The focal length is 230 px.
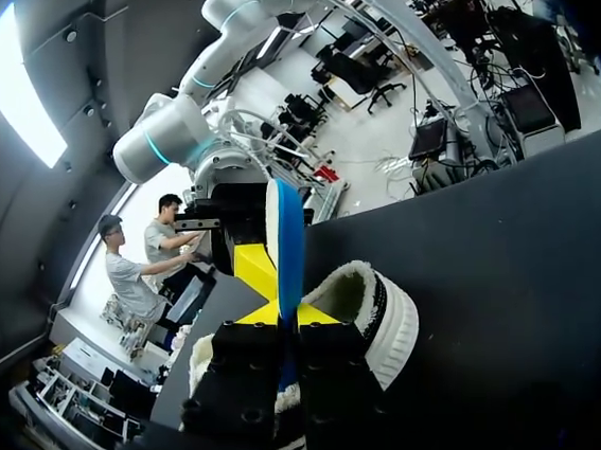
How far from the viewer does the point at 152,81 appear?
8.235 feet

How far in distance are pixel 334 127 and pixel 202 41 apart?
3060 millimetres

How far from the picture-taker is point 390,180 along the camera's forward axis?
1611 millimetres

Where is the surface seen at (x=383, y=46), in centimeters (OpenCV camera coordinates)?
(152.9, -317.5, 284.4)

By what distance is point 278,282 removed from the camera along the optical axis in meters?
0.102

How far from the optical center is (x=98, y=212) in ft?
9.615

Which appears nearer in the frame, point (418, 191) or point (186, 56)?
point (418, 191)

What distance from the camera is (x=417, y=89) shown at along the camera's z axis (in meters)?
2.056

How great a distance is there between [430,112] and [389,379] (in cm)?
125.0

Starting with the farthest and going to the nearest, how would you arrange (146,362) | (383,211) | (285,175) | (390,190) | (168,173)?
(168,173)
(146,362)
(285,175)
(390,190)
(383,211)

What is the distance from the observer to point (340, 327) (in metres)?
0.084

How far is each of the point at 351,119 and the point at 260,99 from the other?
2.672 metres

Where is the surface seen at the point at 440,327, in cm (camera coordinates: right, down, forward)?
(8.9, 6.5, 11.1)

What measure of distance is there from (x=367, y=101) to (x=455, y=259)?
391.9cm

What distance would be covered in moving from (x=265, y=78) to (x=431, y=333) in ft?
20.166

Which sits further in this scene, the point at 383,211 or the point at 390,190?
the point at 390,190

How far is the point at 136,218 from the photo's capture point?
11.500ft

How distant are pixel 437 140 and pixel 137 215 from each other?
4.652 m

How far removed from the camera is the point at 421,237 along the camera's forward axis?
0.548 feet

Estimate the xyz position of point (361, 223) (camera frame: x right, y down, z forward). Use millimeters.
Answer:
(70, -1, 247)

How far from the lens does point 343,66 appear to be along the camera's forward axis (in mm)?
2233

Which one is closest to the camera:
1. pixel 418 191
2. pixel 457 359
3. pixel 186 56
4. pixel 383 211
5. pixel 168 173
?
pixel 457 359

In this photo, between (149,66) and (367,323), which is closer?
(367,323)
